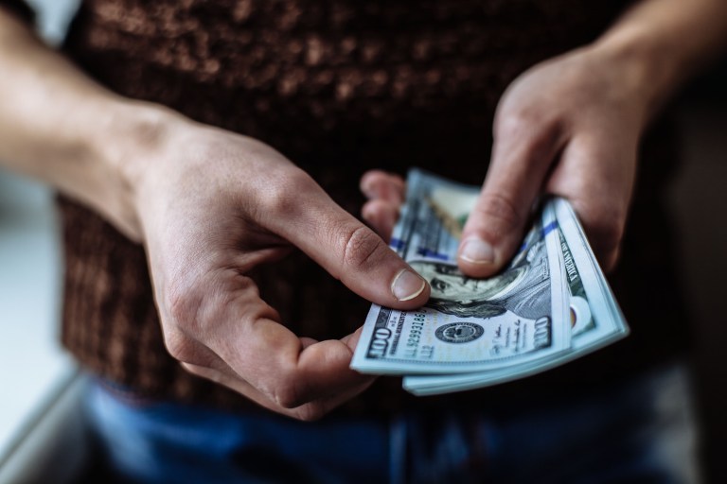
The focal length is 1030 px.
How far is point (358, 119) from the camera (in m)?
0.391
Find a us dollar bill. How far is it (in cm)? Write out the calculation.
Pixel: (493, 307)
Edges: (368, 315), (609, 288)
Span in pixels = sqrt((609 - 368)**2 + (315 - 288)**2) = 243 px
True span ~ 7.5 cm
Depth = focal length * true span / span in pixels = 1030 * 7.5 / 243 = 31.8 cm
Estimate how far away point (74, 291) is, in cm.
44.4
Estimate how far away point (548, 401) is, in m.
0.435
